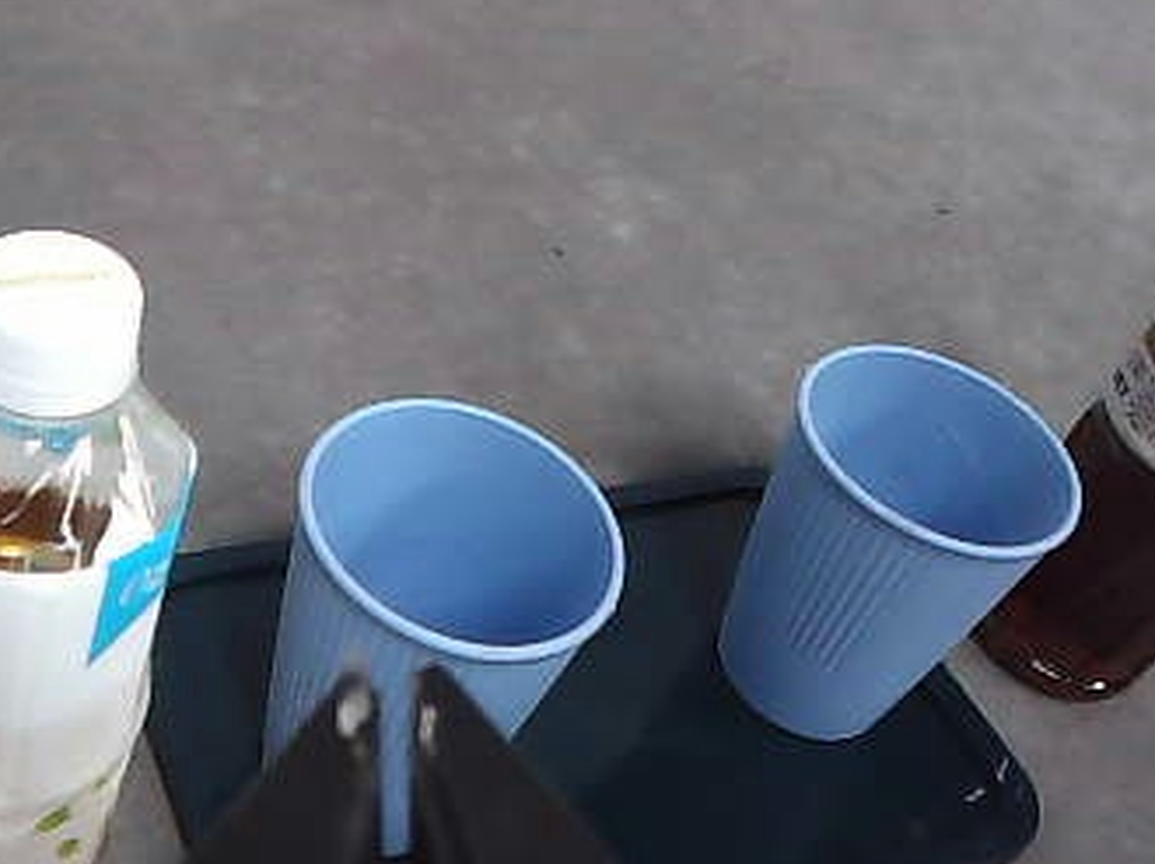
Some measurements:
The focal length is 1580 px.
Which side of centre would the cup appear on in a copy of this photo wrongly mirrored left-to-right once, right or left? left
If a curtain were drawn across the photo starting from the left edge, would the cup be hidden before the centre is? no
